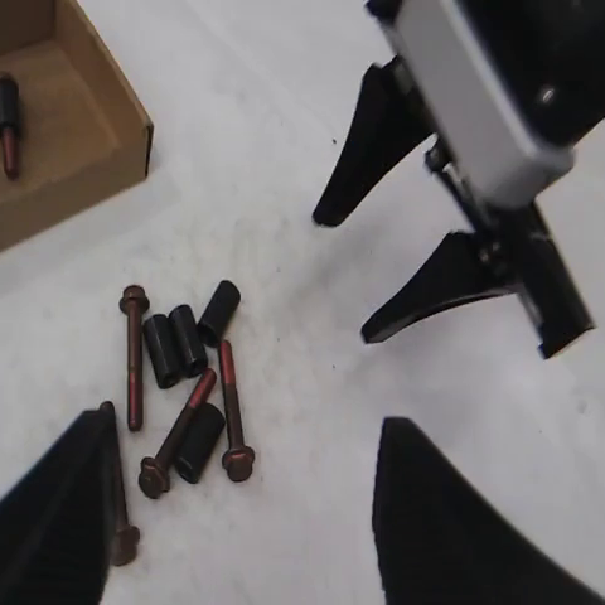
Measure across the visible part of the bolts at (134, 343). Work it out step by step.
Actual size ≈ 8.0 cm
Endpoints: (134, 285), (134, 431)
Size in pixels = 431 - 285 = 146 px
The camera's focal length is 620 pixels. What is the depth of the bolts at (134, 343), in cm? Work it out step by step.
Depth = focal length · actual size / size in pixels = 620 · 8.0 / 146 = 34.0 cm
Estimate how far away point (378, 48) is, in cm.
48.5
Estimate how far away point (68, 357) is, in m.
0.326
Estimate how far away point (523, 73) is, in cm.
17.8
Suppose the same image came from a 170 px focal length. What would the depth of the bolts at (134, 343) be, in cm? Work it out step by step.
Depth = focal length · actual size / size in pixels = 170 · 8.0 / 146 = 9.3 cm
